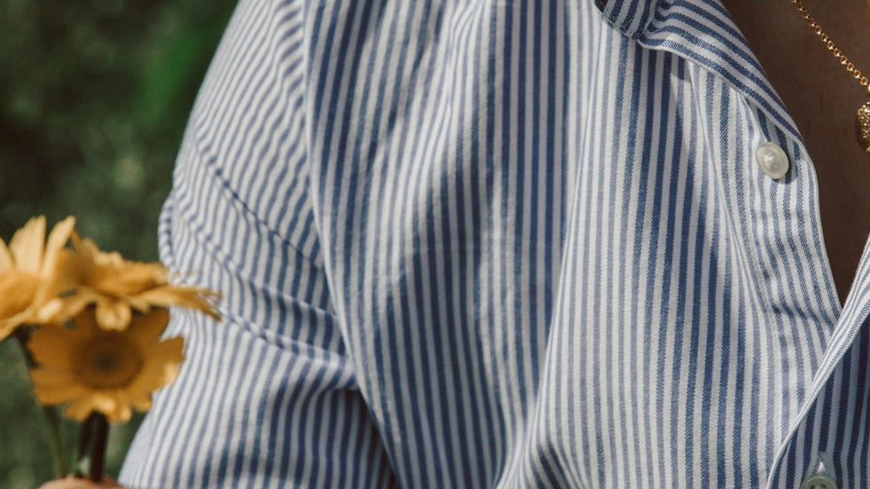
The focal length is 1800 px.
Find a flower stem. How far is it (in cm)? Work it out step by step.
Pixel: (47, 411)
Opposite edges: (20, 327), (64, 476)
Size in the image = √((64 - 20)² + (476 - 327)²) = 155 px
Physical size ≈ 3.7 cm
Distance = focal length × physical size / size in the image = 1800 × 3.7 / 155 = 43.0 cm
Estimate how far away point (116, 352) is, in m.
0.41
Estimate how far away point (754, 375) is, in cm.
62.3
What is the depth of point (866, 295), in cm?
57.5
